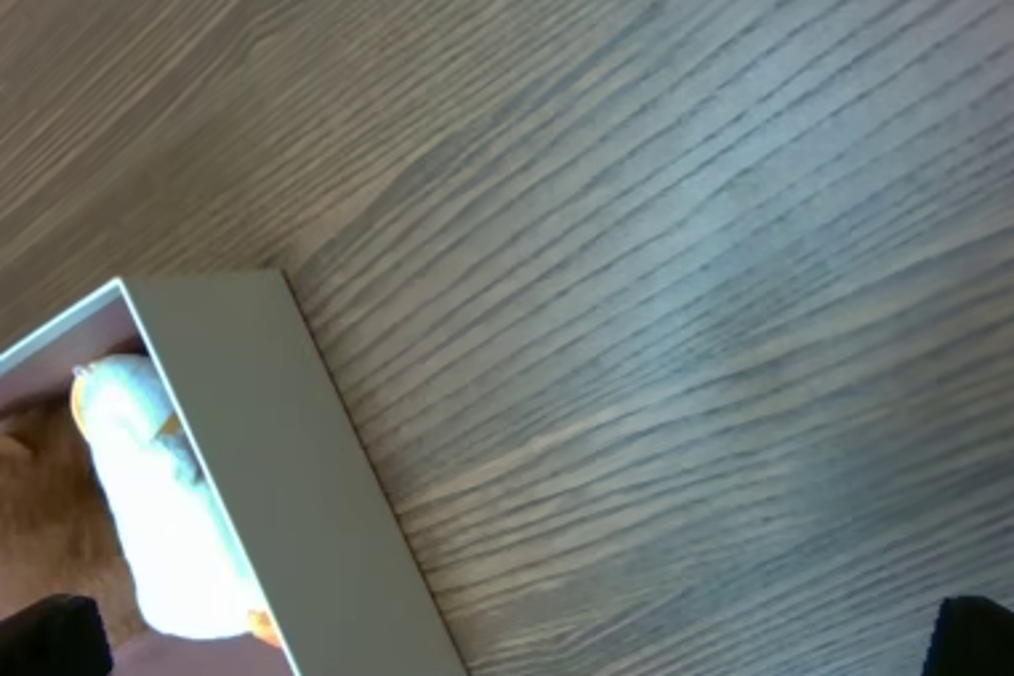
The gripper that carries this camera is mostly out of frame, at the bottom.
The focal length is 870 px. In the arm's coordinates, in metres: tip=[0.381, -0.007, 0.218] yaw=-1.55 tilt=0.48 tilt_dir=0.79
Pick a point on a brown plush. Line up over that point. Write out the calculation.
Brown plush: at (17, 541)
Going straight down, the gripper lands at: (723, 373)
Offset right in the picture ~ -0.259 m
Offset up in the picture ~ -0.072 m
Picture right, in the arm's axes = (cos(yaw), sin(yaw)) = (cos(-1.55), sin(-1.55)) = (0.021, -1.000)
Picture up, in the arm's axes = (-sin(yaw), cos(yaw)) = (1.000, 0.021)
Move = offset right * picture right + offset up * picture up = -0.259 * (0.021, -1.000) + (-0.072) * (1.000, 0.021) = (-0.077, 0.257) m
Goal = tip + move = (0.381, -0.007) + (-0.077, 0.257) = (0.304, 0.250) m
Distance to move = sqrt((-0.077)**2 + 0.257**2) = 0.268 m
Lined up before the move (within 0.02 m)? 0.268 >= 0.02, so no
